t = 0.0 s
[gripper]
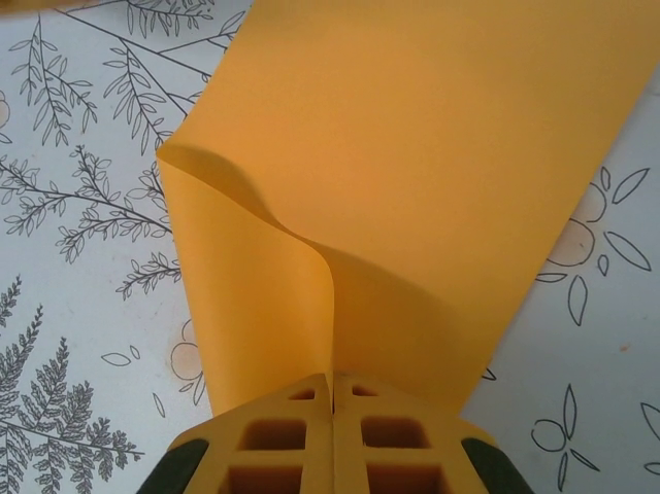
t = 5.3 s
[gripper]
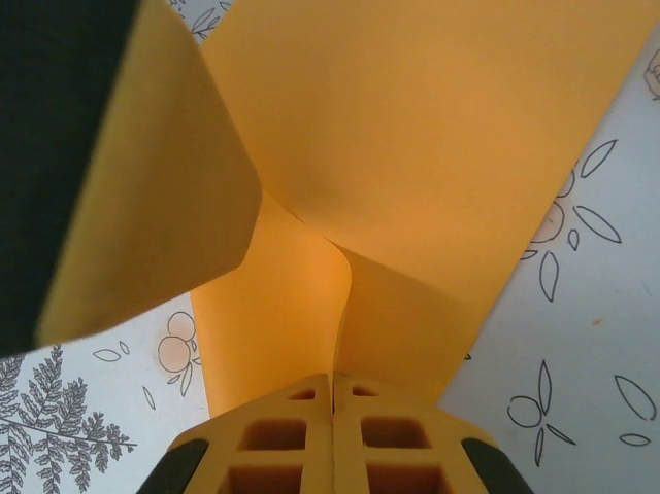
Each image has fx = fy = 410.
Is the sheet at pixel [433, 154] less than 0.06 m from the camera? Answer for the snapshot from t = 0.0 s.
no

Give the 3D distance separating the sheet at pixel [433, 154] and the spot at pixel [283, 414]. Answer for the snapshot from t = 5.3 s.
approximately 0.065 m

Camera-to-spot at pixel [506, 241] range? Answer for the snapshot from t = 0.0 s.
approximately 0.090 m

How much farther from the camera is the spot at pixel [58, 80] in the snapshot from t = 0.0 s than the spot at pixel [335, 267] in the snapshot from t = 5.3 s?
0.030 m

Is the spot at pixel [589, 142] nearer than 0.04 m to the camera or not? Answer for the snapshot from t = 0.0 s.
no

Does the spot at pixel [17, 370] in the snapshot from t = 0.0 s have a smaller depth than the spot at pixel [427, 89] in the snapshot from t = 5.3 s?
no

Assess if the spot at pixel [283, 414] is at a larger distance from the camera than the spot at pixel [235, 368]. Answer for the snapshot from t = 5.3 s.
no

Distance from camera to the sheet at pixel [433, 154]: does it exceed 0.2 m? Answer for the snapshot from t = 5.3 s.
no

